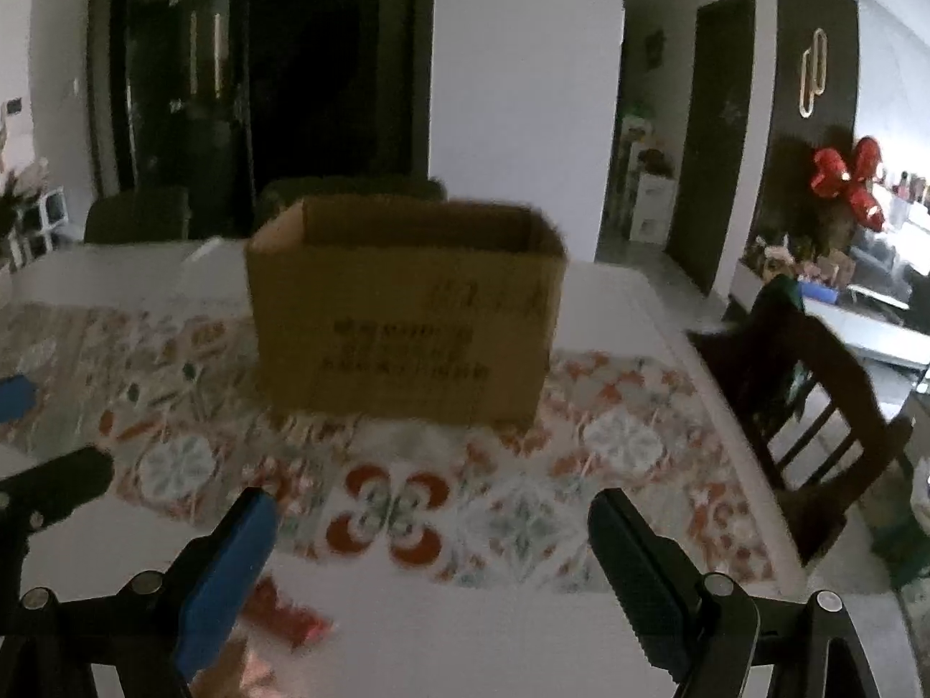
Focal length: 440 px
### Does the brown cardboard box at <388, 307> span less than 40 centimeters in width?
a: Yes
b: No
a

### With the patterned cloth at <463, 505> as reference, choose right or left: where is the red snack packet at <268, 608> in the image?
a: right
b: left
b

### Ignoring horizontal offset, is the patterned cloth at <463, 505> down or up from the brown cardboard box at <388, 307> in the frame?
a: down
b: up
a

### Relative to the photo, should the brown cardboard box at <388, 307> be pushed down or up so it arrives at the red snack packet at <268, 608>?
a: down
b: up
a

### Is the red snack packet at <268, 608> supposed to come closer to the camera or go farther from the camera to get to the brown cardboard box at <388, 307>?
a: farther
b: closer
a

